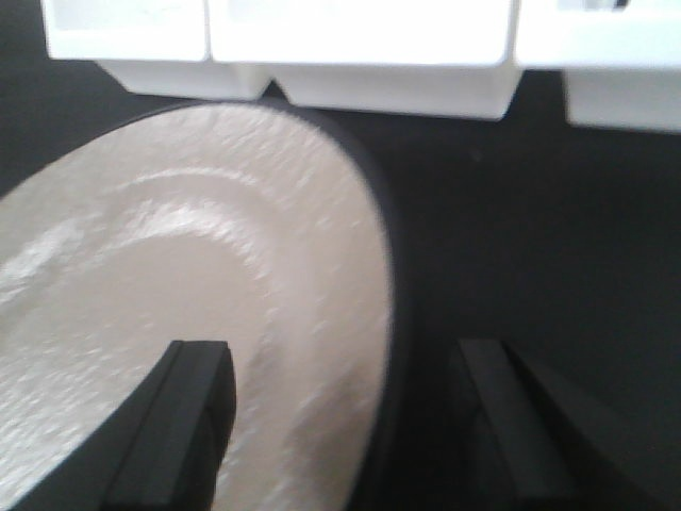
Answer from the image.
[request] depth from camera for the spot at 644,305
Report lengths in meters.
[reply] 0.20 meters
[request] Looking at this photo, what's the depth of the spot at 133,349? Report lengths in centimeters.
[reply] 20 centimeters
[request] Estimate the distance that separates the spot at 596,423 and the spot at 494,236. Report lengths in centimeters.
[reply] 16 centimeters
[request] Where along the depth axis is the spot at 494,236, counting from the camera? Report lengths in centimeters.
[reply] 24 centimeters
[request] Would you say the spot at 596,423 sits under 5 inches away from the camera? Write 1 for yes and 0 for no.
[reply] 1
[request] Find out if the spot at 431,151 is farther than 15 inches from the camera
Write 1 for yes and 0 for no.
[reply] 0
